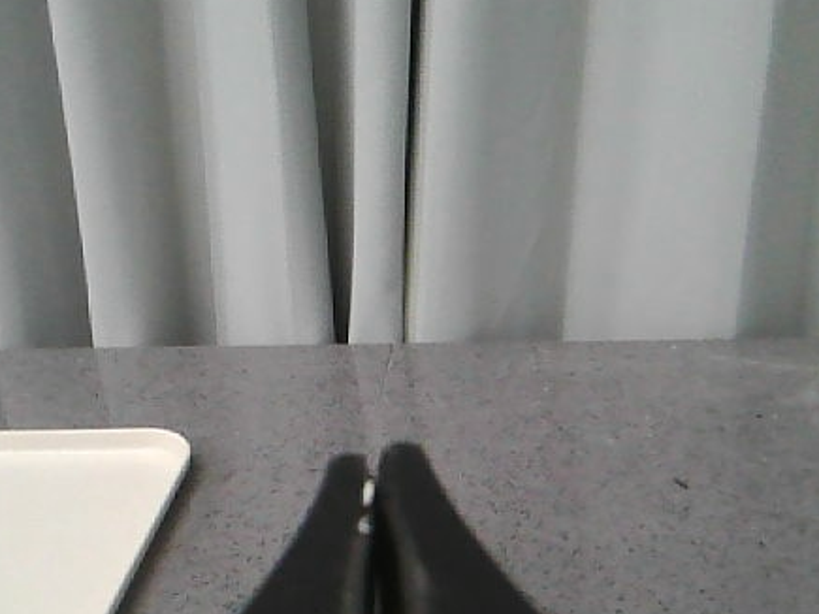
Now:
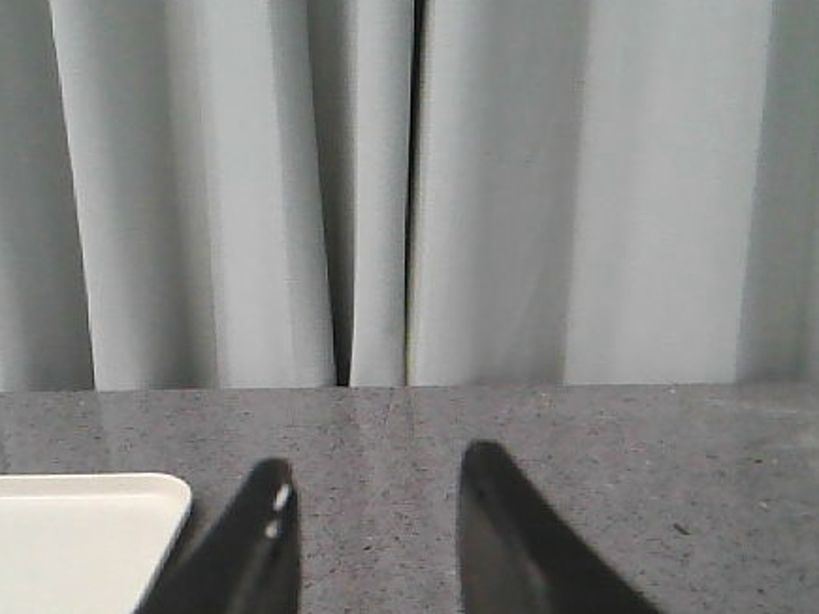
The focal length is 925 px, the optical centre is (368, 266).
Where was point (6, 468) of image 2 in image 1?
[4, 423]
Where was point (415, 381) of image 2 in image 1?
[414, 337]
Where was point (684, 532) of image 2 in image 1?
[684, 486]
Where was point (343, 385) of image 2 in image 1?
[342, 342]
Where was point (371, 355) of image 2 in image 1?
[370, 312]
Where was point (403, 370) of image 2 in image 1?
[402, 325]
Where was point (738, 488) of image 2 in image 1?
[739, 443]
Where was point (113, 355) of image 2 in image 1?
[111, 312]
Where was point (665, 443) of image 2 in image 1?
[665, 399]
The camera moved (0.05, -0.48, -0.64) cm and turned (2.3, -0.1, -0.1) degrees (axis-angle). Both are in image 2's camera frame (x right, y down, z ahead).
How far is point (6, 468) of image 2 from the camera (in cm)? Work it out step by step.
Same point in image 1: (4, 423)
Lens distortion: small
With the camera's turn undone = (4, 423) rotated by (-2.3, 0.1, 0.1) degrees = (3, 461)
Disparity in y = 461 - 468 = -7 px, too small to triangulate
Depth ~ 59.5 cm
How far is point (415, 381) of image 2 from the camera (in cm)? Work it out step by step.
Same point in image 1: (414, 337)
Lens distortion: small
With the camera's turn undone = (414, 337) rotated by (-2.3, 0.1, 0.1) degrees = (416, 375)
Disparity in y = 375 - 381 = -6 px, too small to triangulate
Depth ~ 69.0 cm
